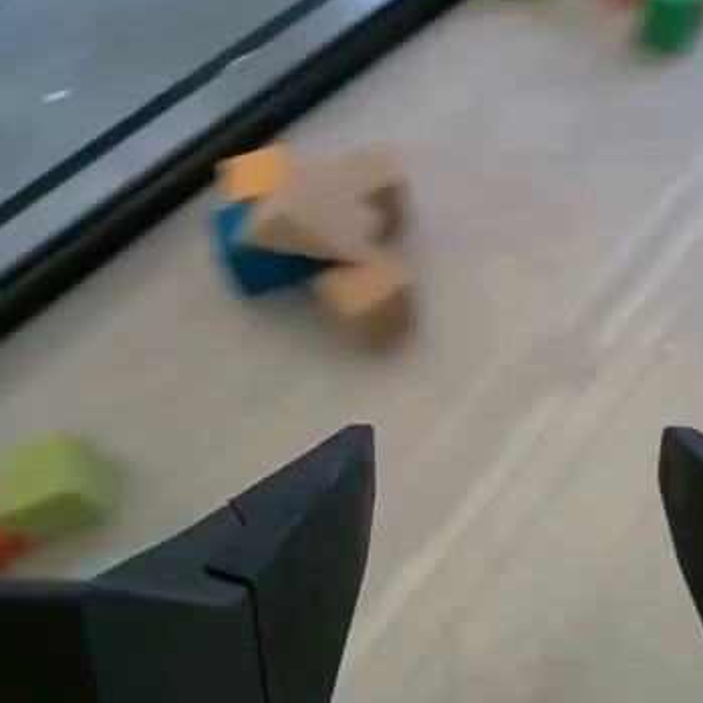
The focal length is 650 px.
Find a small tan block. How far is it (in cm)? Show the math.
Position in the image: (365, 291)
Opposite edges: (329, 311), (410, 295)
Apparent size = √((410 - 329)² + (311 - 295)²) = 83 px
Actual size ≈ 3.5 cm
Distance = focal length × actual size / apparent size = 650 × 3.5 / 83 = 27.4 cm
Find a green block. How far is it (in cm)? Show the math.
Position in the image: (53, 484)
Opposite edges: (36, 440), (63, 535)
Apparent size = √((63 - 36)² + (535 - 440)²) = 99 px
Actual size ≈ 3.8 cm
Distance = focal length × actual size / apparent size = 650 × 3.8 / 99 = 24.9 cm
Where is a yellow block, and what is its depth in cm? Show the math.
Position in the image: (254, 172)
Opposite edges: (223, 184), (289, 165)
Apparent size = √((289 - 223)² + (184 - 165)²) = 69 px
Actual size ≈ 3.2 cm
Distance = focal length × actual size / apparent size = 650 × 3.2 / 69 = 30.1 cm
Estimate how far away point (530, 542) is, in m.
0.245
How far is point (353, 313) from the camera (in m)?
0.271
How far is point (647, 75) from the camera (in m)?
0.375
